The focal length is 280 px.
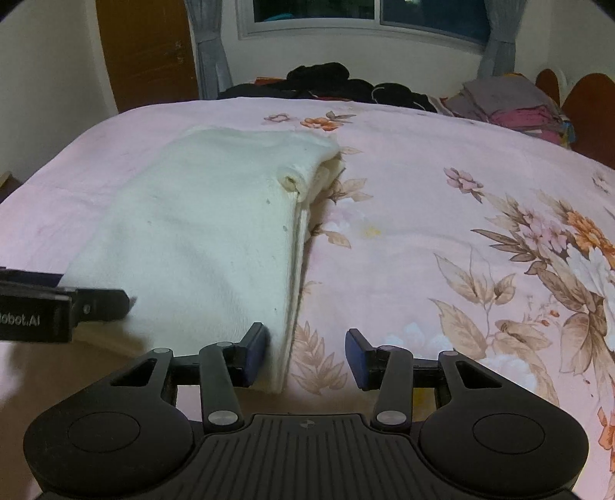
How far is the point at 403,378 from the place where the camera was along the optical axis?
73 millimetres

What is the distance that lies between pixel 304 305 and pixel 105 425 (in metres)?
0.130

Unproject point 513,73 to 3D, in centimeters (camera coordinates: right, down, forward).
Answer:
(133.5, -122.2, 114.4)

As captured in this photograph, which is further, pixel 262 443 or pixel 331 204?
pixel 331 204

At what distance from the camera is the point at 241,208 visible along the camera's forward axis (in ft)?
0.521

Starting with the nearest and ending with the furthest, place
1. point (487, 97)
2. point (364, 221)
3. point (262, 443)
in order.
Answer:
point (262, 443), point (364, 221), point (487, 97)

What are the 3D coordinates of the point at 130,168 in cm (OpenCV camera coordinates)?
(-22.4, -12.2, 30.3)

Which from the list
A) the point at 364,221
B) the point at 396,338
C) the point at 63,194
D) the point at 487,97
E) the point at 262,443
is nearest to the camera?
the point at 262,443

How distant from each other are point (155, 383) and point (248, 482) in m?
0.041

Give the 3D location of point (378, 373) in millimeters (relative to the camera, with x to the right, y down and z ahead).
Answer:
(25, 37, 90)

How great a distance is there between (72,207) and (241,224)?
267 millimetres

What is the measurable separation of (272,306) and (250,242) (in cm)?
3.7

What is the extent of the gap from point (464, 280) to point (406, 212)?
0.251ft

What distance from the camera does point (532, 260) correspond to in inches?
7.23

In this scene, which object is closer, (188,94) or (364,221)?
(364,221)

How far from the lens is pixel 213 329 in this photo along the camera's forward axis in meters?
0.125

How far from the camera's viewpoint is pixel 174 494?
0.033 metres

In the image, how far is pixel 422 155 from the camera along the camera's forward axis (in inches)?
11.50

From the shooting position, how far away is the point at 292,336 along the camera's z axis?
0.147 m

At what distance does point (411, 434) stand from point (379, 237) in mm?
167

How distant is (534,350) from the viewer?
5.23 inches

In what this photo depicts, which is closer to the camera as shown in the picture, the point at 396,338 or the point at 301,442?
the point at 301,442

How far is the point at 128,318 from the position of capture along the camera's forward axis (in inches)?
4.65
